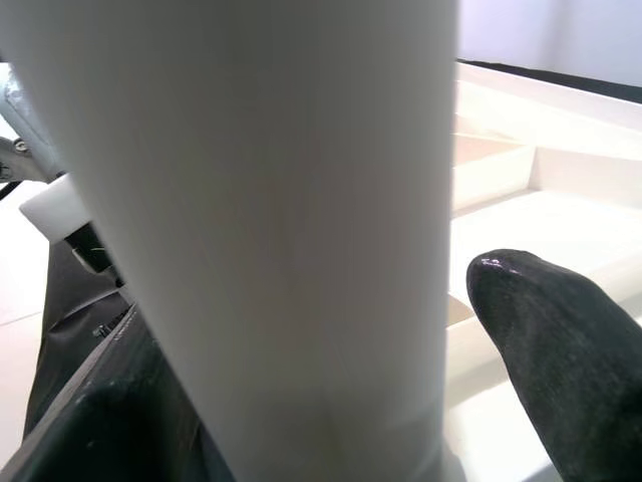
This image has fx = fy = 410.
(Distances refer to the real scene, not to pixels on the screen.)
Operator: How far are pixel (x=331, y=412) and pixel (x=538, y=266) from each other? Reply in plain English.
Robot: The distance separating pixel (x=331, y=412) and pixel (x=538, y=266) is roughly 4.9 centimeters.
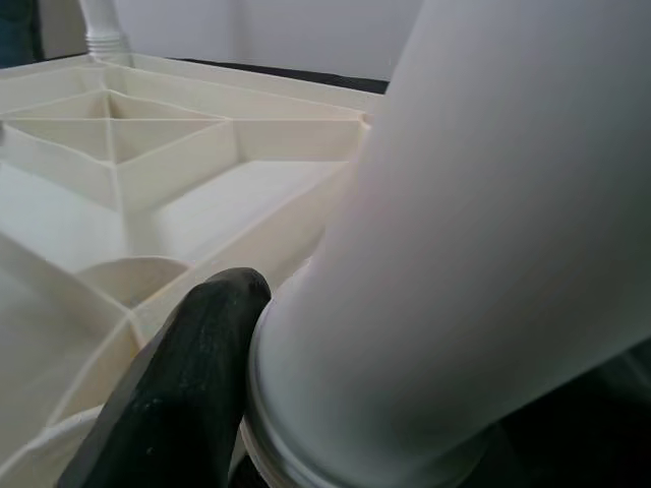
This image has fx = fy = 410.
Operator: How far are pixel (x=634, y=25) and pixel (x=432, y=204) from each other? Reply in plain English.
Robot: The distance separating pixel (x=634, y=25) and pixel (x=432, y=204) is roughly 2.7 centimeters.
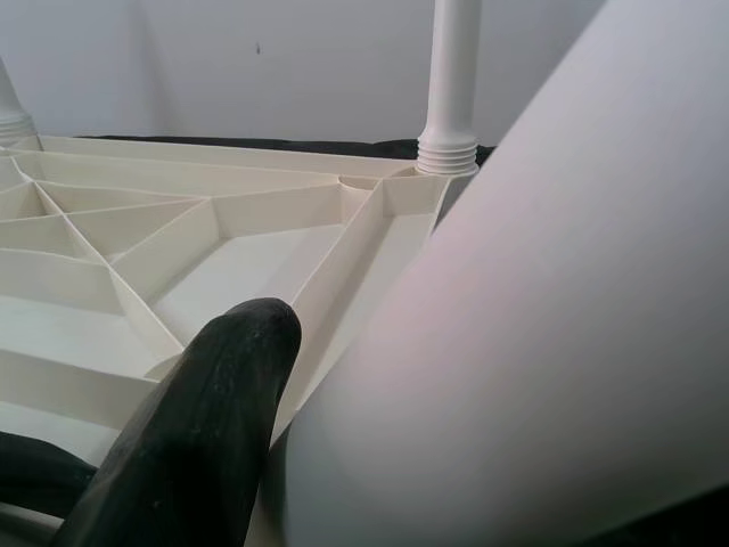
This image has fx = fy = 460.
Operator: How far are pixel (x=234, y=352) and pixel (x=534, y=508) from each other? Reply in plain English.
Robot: The distance separating pixel (x=234, y=352) and pixel (x=534, y=508) is roughly 5.0 centimeters.
